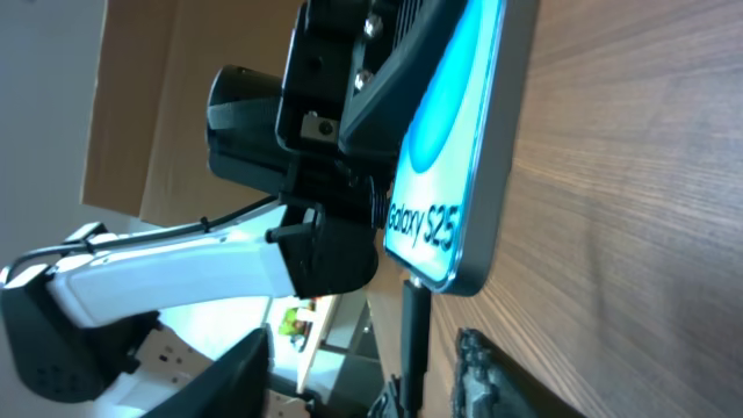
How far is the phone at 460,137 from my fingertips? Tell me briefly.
Something like 5.6 cm.
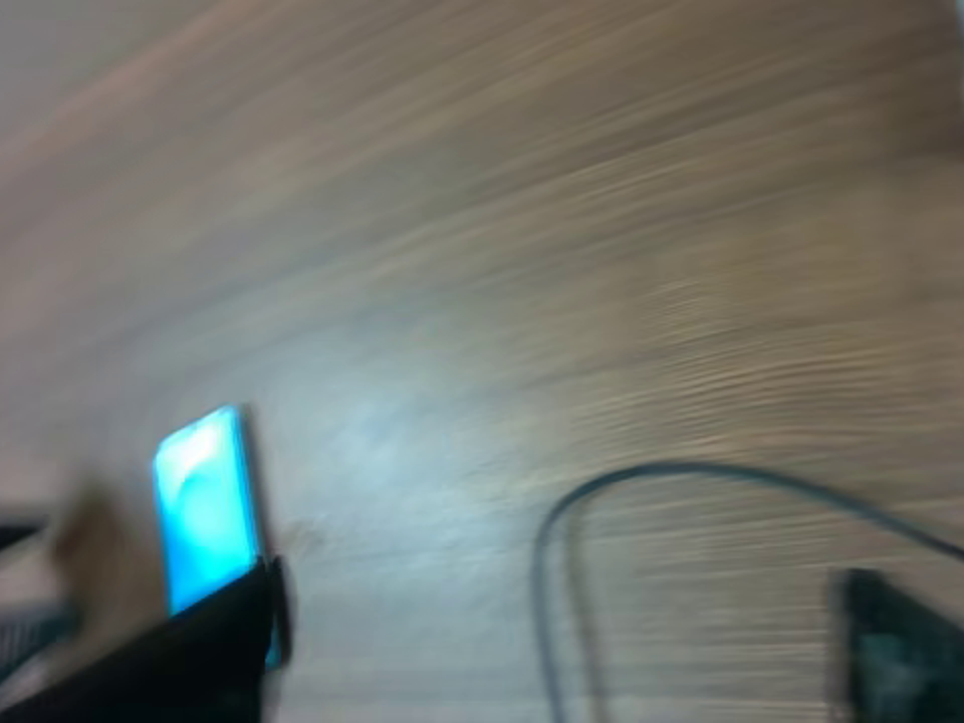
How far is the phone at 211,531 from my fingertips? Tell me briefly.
Something like 33.1 cm.
